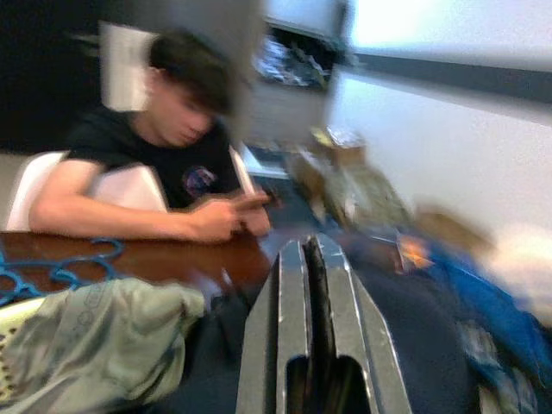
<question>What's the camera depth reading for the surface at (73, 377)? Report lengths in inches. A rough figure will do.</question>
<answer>About 13 inches</answer>
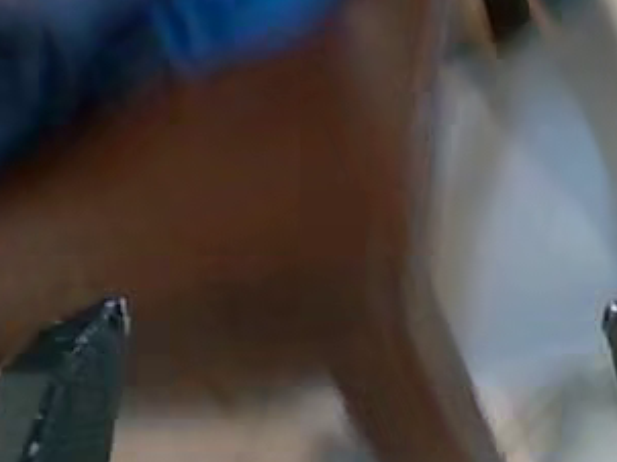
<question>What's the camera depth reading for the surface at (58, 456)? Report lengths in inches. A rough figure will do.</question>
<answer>About 3 inches</answer>
